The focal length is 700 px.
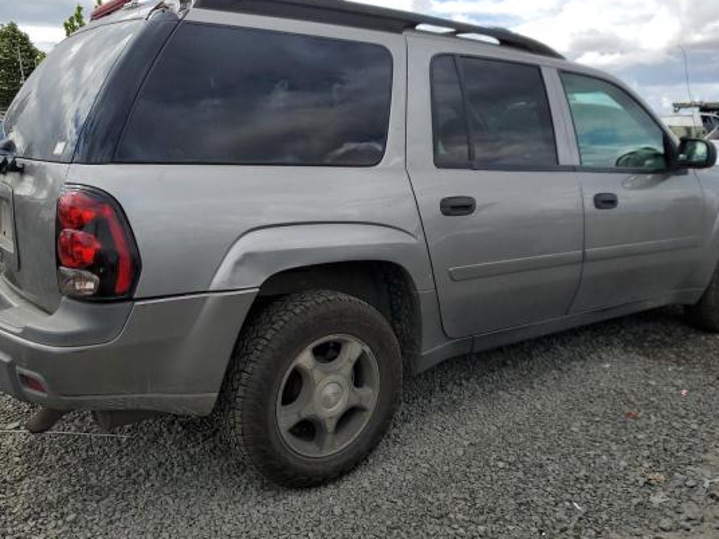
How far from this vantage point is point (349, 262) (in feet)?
9.14

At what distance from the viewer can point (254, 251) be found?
7.87ft

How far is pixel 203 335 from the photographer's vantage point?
237cm

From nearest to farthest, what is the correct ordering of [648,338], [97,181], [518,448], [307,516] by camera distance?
[97,181]
[307,516]
[518,448]
[648,338]

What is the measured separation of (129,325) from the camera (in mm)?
2239

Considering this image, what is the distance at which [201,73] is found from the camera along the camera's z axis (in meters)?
2.44

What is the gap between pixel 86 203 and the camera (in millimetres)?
2175

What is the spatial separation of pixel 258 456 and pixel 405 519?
23.0 inches

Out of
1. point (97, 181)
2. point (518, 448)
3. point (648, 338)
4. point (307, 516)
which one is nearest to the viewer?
point (97, 181)

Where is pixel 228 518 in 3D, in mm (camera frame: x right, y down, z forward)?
(-479, 910, 2565)

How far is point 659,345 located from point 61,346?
3.68 metres

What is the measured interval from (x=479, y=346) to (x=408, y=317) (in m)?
0.52

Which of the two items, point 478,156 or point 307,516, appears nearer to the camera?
point 307,516

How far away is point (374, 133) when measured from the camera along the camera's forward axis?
2851 millimetres

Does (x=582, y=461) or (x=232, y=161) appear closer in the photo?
(x=232, y=161)

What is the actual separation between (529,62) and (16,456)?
3.03 metres

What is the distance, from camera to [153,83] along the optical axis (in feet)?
7.68

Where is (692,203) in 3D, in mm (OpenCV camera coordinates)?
(2008, -400, 4203)

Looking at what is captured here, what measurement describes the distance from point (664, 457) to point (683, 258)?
5.36ft

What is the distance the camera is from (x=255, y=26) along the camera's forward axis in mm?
2595

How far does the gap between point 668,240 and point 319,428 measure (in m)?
2.51

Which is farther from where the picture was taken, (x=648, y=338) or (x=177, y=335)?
(x=648, y=338)

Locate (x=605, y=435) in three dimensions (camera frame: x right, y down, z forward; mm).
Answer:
(1131, 761, 3218)
